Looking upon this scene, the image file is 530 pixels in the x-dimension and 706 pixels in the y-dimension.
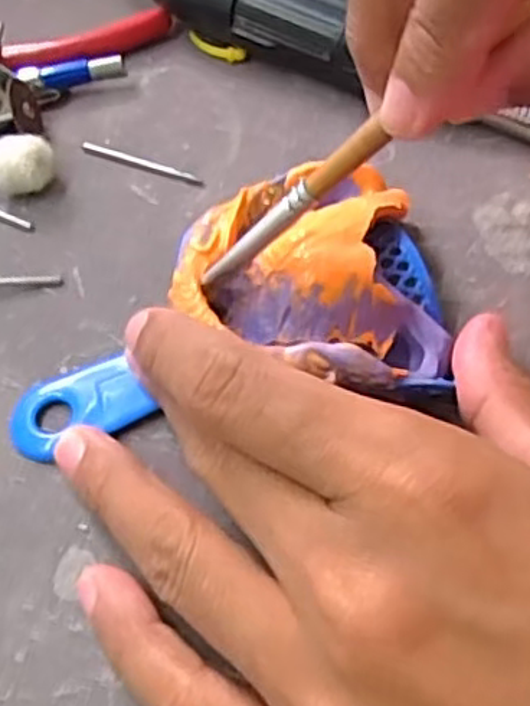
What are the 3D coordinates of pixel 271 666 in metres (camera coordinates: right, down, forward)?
(0.001, 0.053, 0.157)

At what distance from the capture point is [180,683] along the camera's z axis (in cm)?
17.0

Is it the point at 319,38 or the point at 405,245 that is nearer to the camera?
the point at 405,245

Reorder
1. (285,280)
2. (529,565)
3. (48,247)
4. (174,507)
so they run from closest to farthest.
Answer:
(529,565) → (174,507) → (285,280) → (48,247)

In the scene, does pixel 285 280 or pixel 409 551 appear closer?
pixel 409 551

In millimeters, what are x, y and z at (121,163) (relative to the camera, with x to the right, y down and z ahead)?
(-44, -59, 270)

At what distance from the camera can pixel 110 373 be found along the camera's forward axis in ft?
0.742

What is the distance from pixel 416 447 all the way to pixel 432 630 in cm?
2.8

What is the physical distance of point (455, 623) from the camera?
0.139 meters

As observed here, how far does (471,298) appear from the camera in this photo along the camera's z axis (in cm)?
23.4

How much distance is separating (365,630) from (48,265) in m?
0.150

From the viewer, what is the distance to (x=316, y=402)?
0.157 metres

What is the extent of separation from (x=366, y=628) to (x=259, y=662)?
0.027 meters

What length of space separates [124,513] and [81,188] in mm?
118

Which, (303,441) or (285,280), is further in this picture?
(285,280)

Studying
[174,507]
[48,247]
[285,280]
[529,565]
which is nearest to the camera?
[529,565]

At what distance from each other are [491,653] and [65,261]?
161 mm

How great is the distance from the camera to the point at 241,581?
6.57 inches

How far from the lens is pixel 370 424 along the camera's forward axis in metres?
0.153

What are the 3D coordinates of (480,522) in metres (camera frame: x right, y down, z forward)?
(0.034, 0.026, 0.142)

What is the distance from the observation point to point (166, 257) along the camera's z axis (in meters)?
0.252

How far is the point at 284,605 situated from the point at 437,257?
116mm

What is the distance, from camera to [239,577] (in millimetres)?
167
